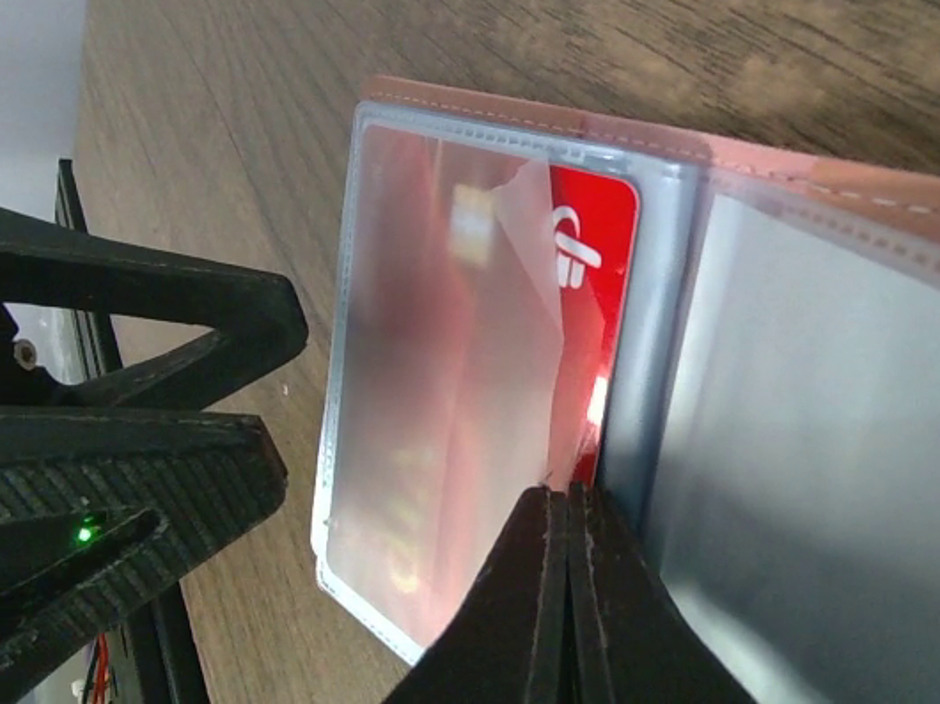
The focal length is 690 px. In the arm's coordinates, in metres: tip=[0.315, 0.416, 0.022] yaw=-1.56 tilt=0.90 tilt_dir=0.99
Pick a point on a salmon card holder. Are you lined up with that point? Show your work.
Salmon card holder: pixel (861, 430)
Where the gripper would land if it went straight down: (607, 515)
Gap right in the picture ≈ 0.040 m
Gap up in the picture ≈ 0.020 m
Picture right, in the arm's axes = (cos(yaw), sin(yaw)) = (cos(-1.56), sin(-1.56)) = (0.011, -1.000)
Picture up, in the arm's axes = (-sin(yaw), cos(yaw)) = (1.000, 0.011)
Move = gap right · picture right + gap up · picture up = 0.040 · (0.011, -1.000) + 0.020 · (1.000, 0.011) = (0.020, -0.040) m
Goal = tip + move = (0.315, 0.416) + (0.020, -0.040) = (0.335, 0.376) m
Length of the move = √(0.020² + (-0.040)²) = 0.045 m
Lined up (within 0.02 m)? 0.045 ≥ 0.02, so no
